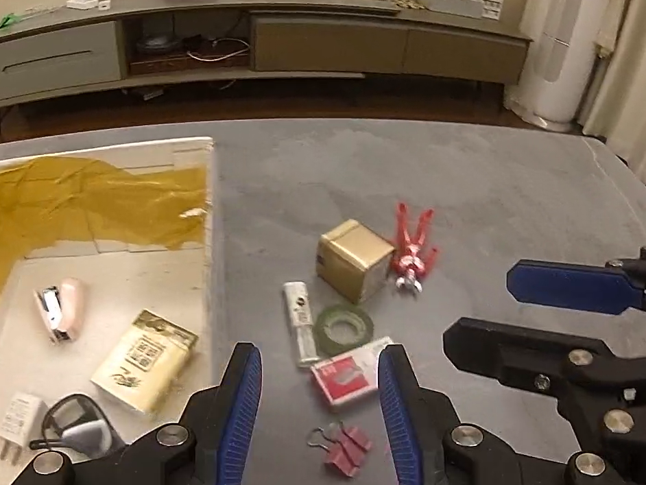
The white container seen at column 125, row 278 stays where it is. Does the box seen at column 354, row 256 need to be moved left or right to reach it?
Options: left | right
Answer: left
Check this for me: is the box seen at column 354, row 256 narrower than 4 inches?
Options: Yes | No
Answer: Yes
